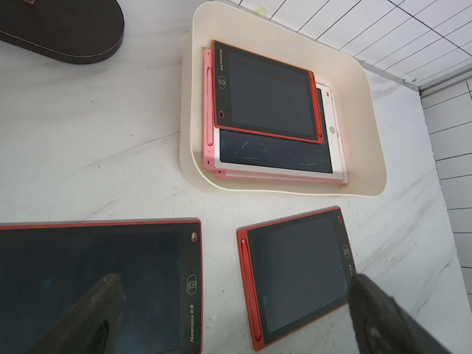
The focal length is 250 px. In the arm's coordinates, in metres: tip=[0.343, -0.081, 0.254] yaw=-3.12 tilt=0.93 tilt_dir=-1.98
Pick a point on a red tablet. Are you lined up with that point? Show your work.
Red tablet: at (297, 266)
Where the gripper would land if lowered vertically: (129, 256)
Gap right in the image ≈ 0.248 m
Gap up in the image ≈ -0.018 m
Image right, in the arm's axes = (cos(yaw), sin(yaw)) = (cos(-3.12), sin(-3.12)) = (-1.000, -0.022)
Image up, in the arm's axes = (-sin(yaw), cos(yaw)) = (0.022, -1.000)
Move = gap right · image right + gap up · image up = 0.248 · (-1.000, -0.022) + (-0.018) · (0.022, -1.000) = (-0.248, 0.013) m
Goal = tip + move = (0.343, -0.081) + (-0.248, 0.013) = (0.095, -0.068) m
Distance to move = √((-0.248)² + 0.013²) = 0.248 m
Lined up (within 0.02 m)? 0.248 ≥ 0.02, so no
